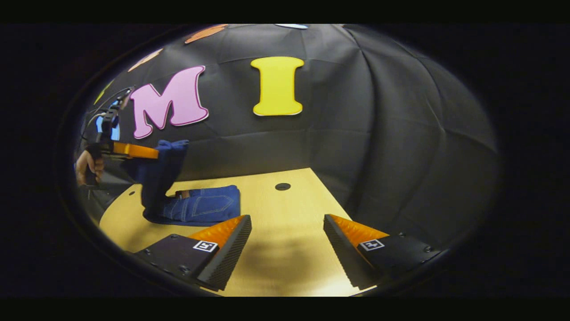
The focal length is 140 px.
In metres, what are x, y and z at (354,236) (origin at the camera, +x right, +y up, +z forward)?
(0.056, -0.060, 0.084)

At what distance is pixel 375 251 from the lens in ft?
0.168

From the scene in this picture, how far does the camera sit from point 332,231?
11.0 cm

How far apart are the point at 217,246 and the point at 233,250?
15 millimetres

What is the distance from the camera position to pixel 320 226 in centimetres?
26.6

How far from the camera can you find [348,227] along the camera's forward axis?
0.103 metres

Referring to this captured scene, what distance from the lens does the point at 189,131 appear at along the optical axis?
0.362m

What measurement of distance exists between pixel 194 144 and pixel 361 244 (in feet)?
1.786

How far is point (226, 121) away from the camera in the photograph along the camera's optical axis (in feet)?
1.257

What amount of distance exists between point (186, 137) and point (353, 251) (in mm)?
550

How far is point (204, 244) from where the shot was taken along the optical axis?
0.065 metres

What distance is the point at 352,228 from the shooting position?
0.100 m

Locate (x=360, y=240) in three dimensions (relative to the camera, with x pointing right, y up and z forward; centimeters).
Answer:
(5.7, -6.0, 7.6)

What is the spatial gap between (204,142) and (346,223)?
49.6cm
